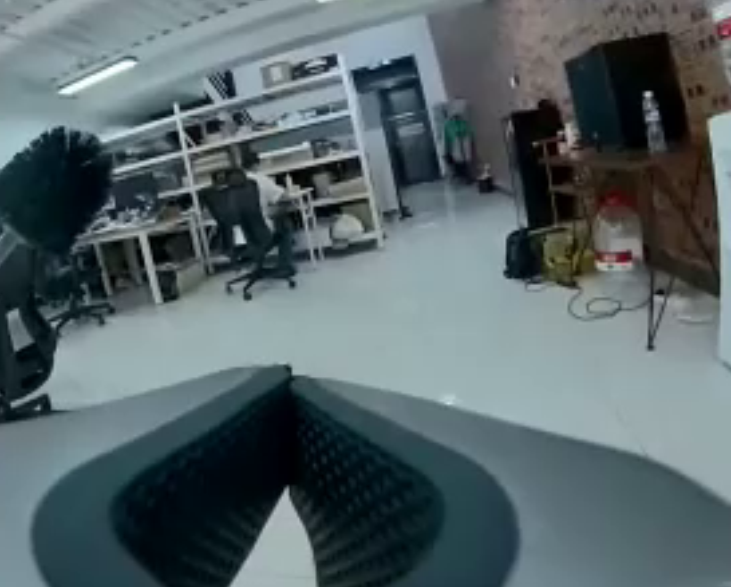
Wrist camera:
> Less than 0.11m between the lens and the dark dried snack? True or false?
I can't answer that: there isn't a dark dried snack in the photo.
> How far does the brush lie from the point of view of this shot (metres)?
0.21m
> Any idea how far the spot at (6, 49) is from the spot at (95, 191) (metres)?
4.37m
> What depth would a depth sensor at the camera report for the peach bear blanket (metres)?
I can't find the peach bear blanket in this picture.
> Work out which of the spot at (215, 183) and the spot at (105, 234) is closer to the camera.
the spot at (215, 183)
